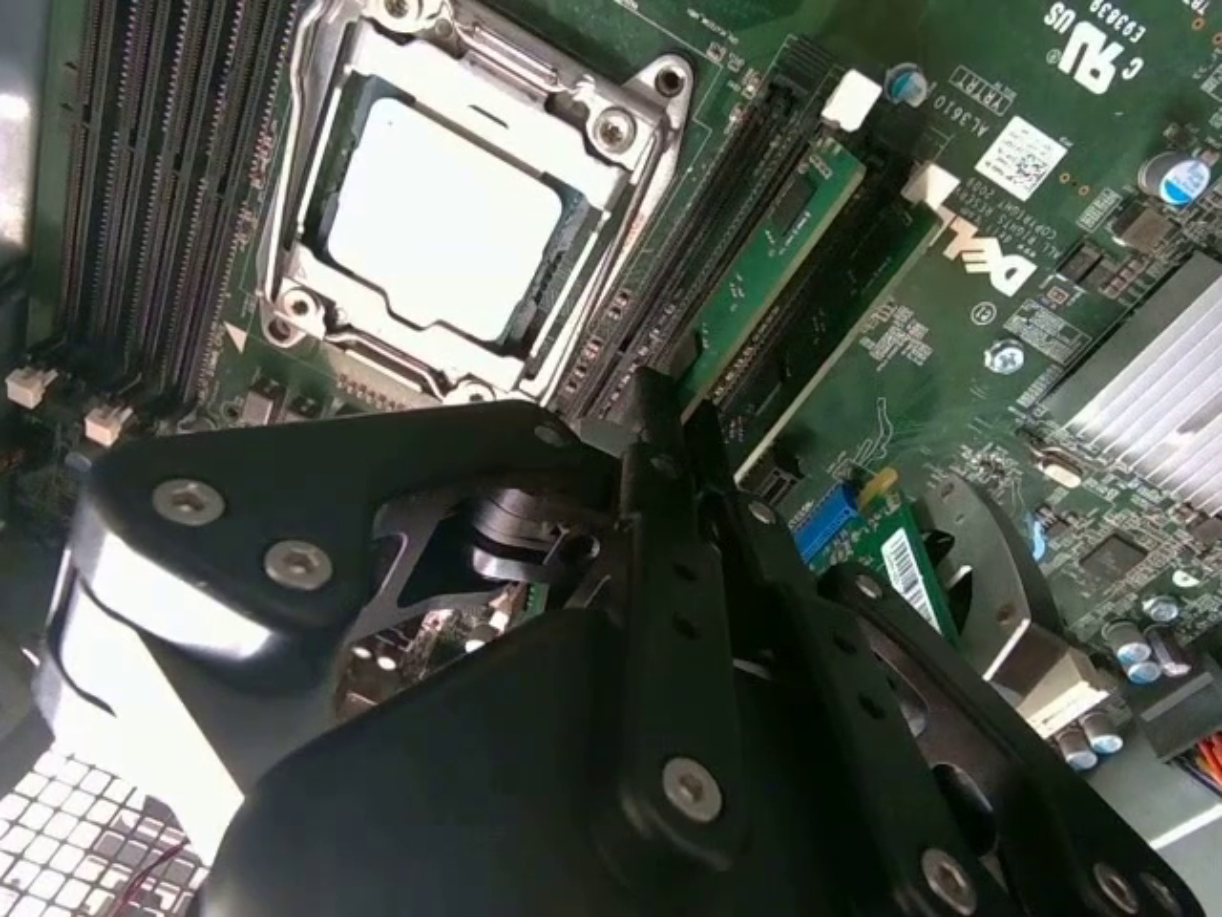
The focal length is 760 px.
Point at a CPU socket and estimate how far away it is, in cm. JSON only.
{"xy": [472, 182], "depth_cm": 15.5}
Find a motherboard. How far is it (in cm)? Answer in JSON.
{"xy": [913, 234], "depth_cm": 13.0}
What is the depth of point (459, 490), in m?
0.10
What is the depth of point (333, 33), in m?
0.15
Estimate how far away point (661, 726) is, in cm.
7.0
